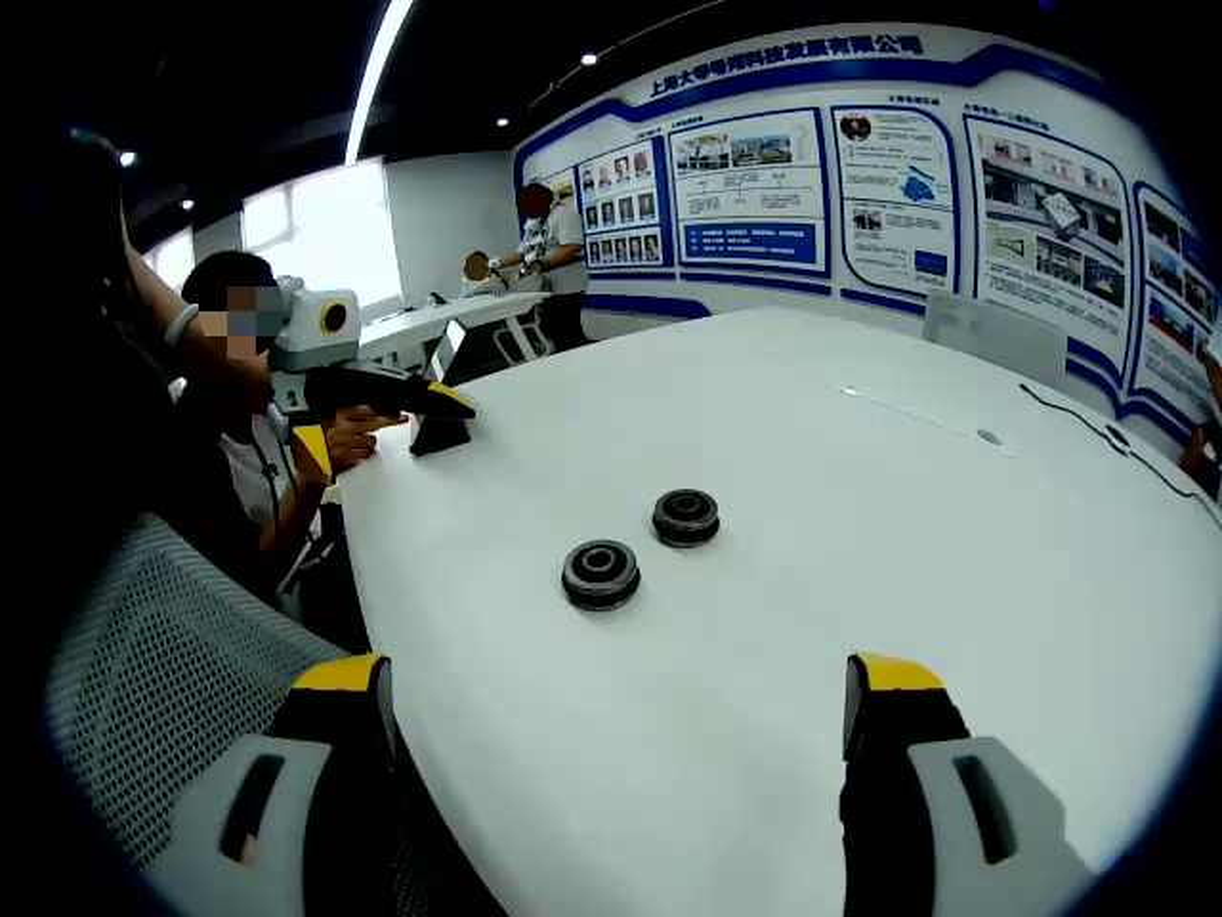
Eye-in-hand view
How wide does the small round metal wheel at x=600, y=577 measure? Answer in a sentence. Edge to edge, the small round metal wheel at x=600, y=577 spans 4.3 centimeters.
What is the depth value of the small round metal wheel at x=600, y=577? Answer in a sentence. Looking through the camera, the small round metal wheel at x=600, y=577 is about 21.4 centimeters away.
